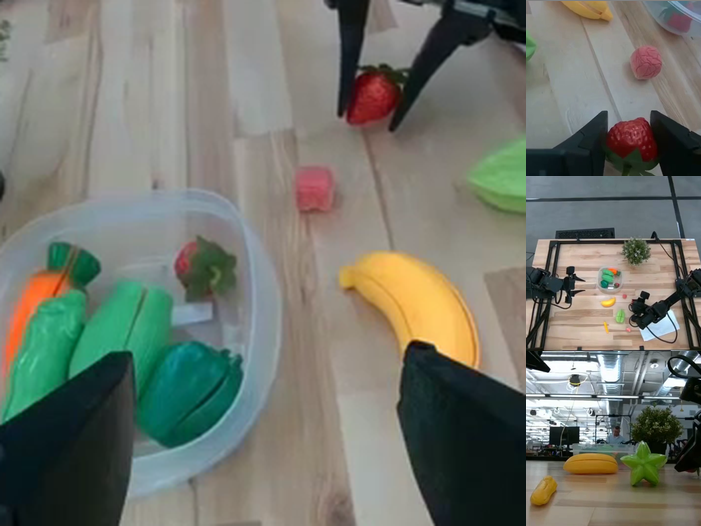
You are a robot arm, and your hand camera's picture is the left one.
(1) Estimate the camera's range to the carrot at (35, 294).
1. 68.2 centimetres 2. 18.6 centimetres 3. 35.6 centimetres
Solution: 3
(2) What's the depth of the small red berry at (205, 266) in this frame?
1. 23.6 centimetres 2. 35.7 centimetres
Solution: 2
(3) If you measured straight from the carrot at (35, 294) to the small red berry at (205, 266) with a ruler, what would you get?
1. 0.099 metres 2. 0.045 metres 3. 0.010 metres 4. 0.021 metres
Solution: 1
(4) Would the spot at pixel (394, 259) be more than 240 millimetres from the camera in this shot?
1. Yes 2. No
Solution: 1
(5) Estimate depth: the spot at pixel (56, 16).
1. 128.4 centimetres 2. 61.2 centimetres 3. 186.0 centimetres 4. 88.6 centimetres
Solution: 2
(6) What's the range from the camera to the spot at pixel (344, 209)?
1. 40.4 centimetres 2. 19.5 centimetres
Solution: 1
